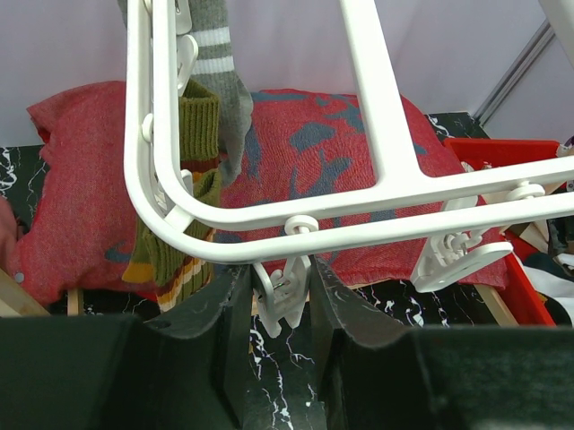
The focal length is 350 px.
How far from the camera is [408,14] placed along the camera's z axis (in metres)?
0.605

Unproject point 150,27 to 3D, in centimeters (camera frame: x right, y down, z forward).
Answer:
(-5.9, -8.1, 14.7)

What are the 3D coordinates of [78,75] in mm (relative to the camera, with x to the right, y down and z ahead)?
(-314, -214, 518)

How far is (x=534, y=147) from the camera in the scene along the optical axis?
72.8 centimetres

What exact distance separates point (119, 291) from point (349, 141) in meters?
0.373

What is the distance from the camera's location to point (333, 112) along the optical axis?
0.517 metres

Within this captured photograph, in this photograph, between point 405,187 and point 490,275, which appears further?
point 490,275

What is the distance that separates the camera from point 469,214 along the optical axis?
4.43 inches

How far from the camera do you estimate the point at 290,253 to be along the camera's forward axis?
4.50 inches

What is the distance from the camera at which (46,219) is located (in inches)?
14.96

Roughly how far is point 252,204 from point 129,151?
29.1 centimetres

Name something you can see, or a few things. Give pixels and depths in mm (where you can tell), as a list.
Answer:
- small white clip (282,305): 143 mm
- olive sock (199,124): 212 mm
- grey sock (219,90)
- hanger (381,135)

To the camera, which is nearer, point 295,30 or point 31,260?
point 31,260

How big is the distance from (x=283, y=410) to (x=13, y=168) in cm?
55.5

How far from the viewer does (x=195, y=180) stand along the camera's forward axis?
0.220 m

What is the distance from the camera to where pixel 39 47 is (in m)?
0.473

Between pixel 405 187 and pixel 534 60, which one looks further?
pixel 534 60

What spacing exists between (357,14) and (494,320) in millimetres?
560
